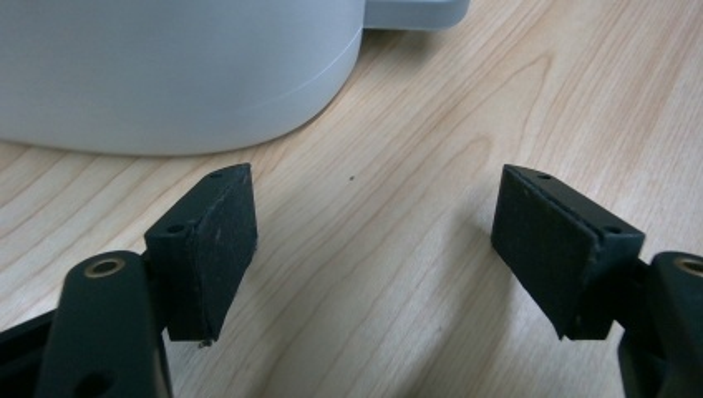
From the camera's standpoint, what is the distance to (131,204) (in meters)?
0.108

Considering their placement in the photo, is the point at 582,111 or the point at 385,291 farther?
the point at 582,111

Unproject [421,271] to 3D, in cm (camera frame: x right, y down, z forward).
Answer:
(2.0, 2.0, 10.1)

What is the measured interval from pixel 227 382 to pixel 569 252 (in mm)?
82

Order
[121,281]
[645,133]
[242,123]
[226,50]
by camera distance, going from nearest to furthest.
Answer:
[121,281] < [226,50] < [242,123] < [645,133]

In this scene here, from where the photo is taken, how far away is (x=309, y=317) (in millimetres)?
95

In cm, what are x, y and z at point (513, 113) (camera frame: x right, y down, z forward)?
(5.6, -3.0, 12.5)

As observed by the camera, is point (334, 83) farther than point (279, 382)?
Yes

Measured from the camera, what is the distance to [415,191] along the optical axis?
4.38 inches

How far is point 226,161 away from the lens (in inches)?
4.52

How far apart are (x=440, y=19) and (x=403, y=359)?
98 millimetres

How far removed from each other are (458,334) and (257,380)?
2.05 inches

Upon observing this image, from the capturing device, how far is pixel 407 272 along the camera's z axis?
10.0 centimetres

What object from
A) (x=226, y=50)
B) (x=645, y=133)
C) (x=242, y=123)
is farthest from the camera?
(x=645, y=133)

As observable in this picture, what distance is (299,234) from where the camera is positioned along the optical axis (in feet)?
0.344

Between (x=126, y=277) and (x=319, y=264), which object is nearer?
(x=126, y=277)

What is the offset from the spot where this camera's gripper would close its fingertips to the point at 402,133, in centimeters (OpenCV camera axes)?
(1.2, -1.7, 1.3)

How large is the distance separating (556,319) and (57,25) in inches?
4.57

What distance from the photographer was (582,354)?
0.301ft

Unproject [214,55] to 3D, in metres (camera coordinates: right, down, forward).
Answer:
(-0.031, -0.033, 0.082)

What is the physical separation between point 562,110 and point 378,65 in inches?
2.65

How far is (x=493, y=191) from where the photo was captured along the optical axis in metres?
0.112

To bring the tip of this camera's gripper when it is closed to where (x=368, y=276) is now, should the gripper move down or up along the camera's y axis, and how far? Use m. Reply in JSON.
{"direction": "down", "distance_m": 0.026}

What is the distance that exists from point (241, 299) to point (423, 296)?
0.049m

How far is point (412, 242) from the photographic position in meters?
0.104

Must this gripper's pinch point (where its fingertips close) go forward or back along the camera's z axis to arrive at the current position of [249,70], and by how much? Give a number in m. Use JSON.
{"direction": "back", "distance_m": 0.020}

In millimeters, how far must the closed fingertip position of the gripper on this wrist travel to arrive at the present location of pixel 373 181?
5
